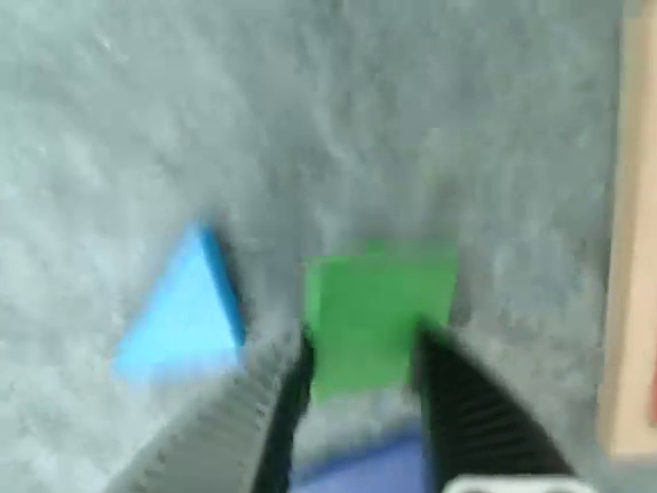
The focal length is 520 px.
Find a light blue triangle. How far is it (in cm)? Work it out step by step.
Location: (184, 321)
Edges: (151, 290), (243, 344)
Span in the image = √((243 - 151)² + (344 - 290)²) = 107 px
Actual span ≈ 2.5 cm
Depth = focal length · actual span / span in the image = 520 · 2.5 / 107 = 12.1 cm
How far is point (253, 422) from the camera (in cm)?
9.2
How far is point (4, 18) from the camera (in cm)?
9.4
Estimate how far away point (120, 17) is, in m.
0.095
